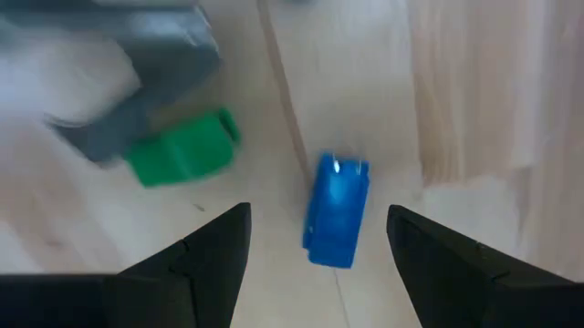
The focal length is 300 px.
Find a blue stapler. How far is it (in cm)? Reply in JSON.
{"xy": [341, 183], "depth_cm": 10.6}
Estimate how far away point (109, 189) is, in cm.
12.2
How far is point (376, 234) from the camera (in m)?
0.131
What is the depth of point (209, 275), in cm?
6.7
